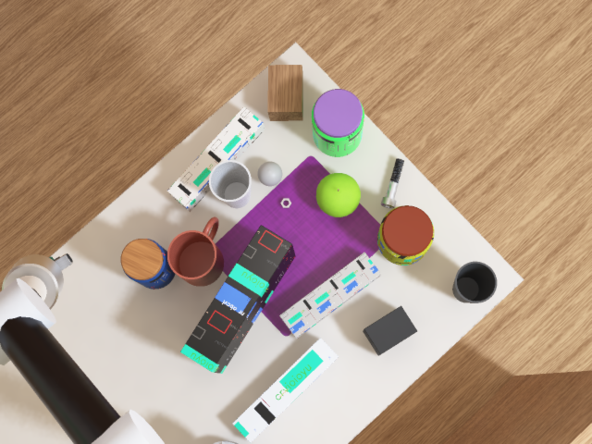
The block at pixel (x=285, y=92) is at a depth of 1.6 meters.
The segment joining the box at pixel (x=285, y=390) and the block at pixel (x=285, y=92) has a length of 0.5 meters.
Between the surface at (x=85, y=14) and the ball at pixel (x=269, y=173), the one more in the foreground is the ball at pixel (x=269, y=173).
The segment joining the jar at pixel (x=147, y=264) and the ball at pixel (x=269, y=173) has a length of 0.3 meters.
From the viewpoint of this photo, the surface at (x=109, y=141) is 2.6 meters away.
